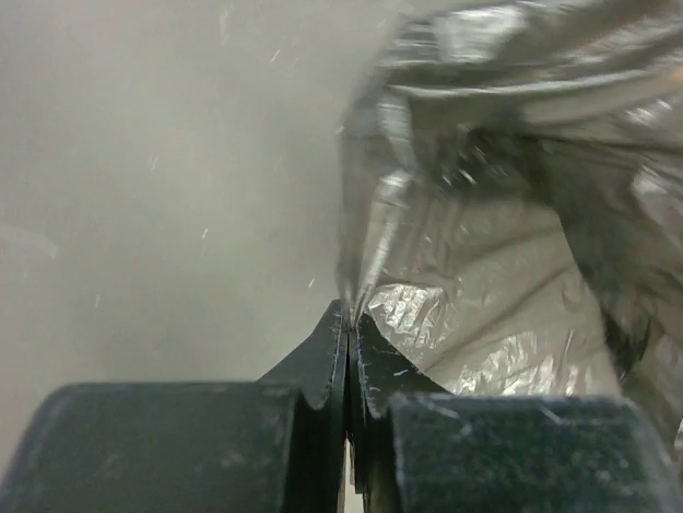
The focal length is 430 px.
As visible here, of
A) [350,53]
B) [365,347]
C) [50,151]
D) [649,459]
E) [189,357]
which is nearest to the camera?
[649,459]

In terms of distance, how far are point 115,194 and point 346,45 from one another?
0.932 feet

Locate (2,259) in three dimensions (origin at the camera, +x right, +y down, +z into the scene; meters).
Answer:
(-0.287, 0.003, 0.361)

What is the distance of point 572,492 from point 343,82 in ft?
1.53

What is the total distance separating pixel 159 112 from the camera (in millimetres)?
414

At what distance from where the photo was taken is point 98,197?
0.39 meters

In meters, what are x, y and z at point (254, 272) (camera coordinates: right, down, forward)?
(-0.079, 0.015, 0.387)

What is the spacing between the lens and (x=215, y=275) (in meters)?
0.38

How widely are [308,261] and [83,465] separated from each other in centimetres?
36.6

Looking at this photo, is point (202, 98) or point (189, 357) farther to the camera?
point (202, 98)

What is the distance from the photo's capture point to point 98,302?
1.191 feet

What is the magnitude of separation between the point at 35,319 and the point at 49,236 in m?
0.07

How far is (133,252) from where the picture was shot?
37.7 cm

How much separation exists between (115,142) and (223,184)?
108mm

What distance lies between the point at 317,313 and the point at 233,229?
0.11 meters

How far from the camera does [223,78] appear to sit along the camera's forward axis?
43.3 cm

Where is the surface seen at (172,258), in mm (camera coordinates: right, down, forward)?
(-151, 2, 381)

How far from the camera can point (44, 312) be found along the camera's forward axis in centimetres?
35.5

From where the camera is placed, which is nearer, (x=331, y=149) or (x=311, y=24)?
(x=331, y=149)

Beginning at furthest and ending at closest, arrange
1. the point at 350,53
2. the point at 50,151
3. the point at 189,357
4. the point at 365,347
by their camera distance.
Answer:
the point at 350,53, the point at 50,151, the point at 189,357, the point at 365,347

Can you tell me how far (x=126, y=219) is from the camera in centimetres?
38.4

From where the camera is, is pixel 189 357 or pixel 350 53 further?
pixel 350 53

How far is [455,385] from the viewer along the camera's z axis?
0.37 m
